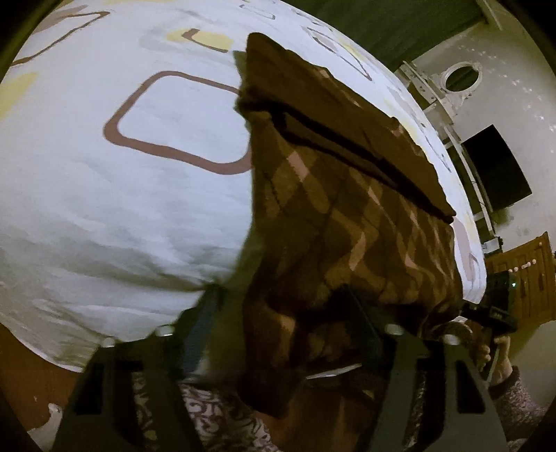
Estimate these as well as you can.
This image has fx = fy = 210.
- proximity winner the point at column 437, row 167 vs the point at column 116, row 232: point at column 116, row 232
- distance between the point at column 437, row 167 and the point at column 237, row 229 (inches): 24.3
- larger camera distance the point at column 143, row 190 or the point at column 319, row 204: point at column 319, row 204
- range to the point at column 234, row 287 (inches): 4.0
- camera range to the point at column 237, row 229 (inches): 4.4
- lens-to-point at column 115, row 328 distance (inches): 2.6
